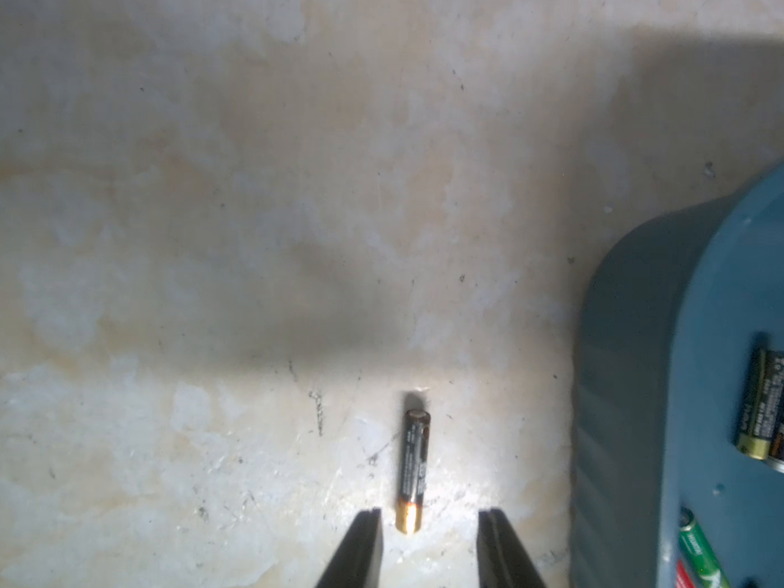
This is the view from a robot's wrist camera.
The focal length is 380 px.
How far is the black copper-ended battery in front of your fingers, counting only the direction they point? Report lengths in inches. approximately 1.5 in
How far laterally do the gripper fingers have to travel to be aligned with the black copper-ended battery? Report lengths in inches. 0.4 in left
